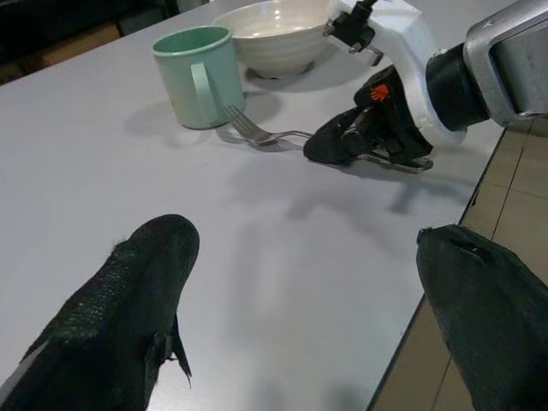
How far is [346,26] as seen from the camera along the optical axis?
0.178 metres

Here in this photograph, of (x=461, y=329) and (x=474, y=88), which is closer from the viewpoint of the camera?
(x=461, y=329)

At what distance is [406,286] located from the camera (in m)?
0.203

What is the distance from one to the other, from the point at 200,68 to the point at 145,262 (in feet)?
0.909

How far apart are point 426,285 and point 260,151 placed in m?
0.242

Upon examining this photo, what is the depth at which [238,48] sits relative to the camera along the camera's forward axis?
37.9cm

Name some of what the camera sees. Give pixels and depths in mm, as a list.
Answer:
- fork (257, 135): 336 mm
- mug (199, 76): 311 mm

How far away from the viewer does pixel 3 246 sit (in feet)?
0.903

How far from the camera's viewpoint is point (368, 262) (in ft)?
0.716

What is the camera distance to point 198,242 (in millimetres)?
105

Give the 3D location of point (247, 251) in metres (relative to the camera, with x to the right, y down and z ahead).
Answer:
(-0.021, 0.031, 0.239)

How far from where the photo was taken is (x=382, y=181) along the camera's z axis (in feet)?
0.882

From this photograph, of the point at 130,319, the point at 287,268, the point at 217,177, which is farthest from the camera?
the point at 217,177

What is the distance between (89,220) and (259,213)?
0.461 ft

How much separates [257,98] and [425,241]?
338 millimetres

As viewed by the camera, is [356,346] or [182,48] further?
[182,48]

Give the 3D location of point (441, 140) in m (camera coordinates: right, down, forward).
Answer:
(0.094, -0.037, 0.199)

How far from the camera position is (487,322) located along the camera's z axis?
7.0 cm
